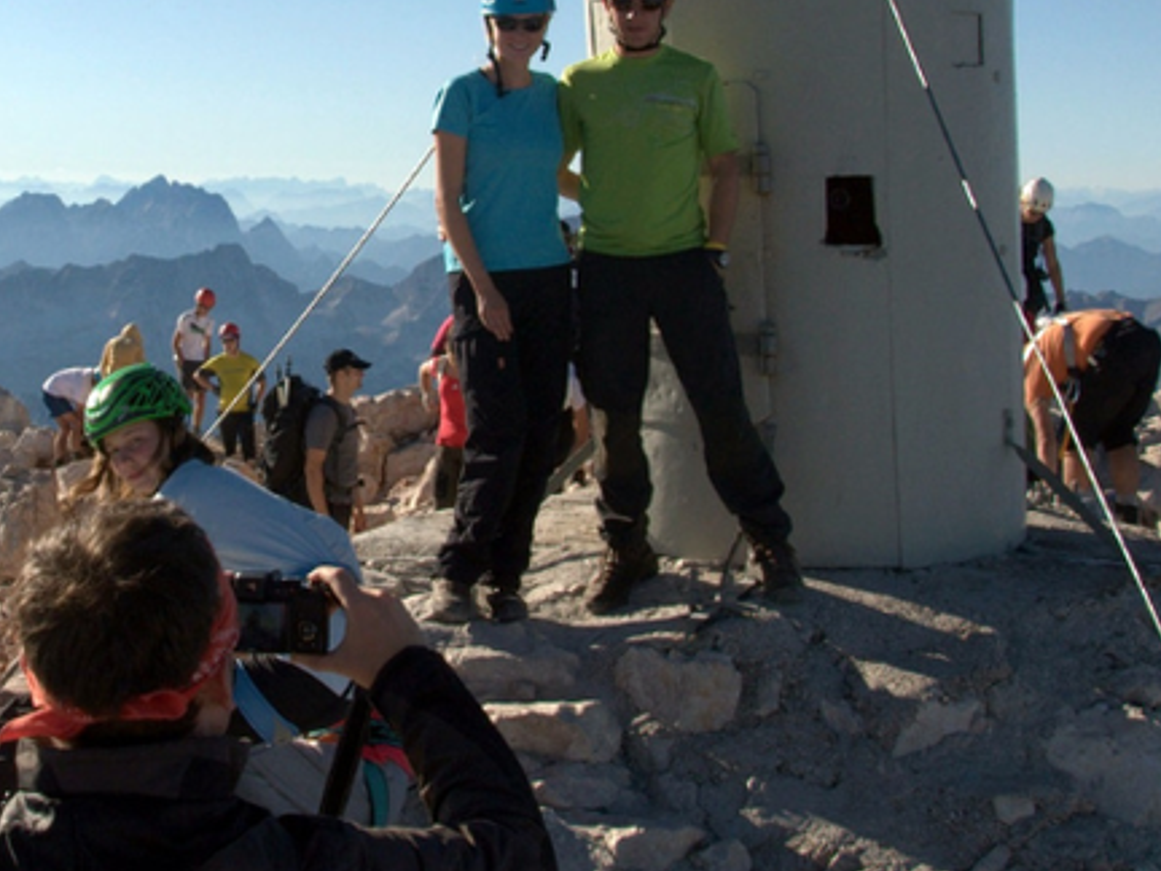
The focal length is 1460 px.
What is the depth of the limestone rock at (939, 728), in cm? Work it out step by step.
Opposite edges: (892, 744), (981, 708)
Real span ≈ 32.1 cm
Apparent span = √((981 − 892)² + (744 − 708)²) = 96 px
Distance from the camera = focal length × real span ÷ apparent span = 1460 × 32.1 ÷ 96 = 488.2 cm
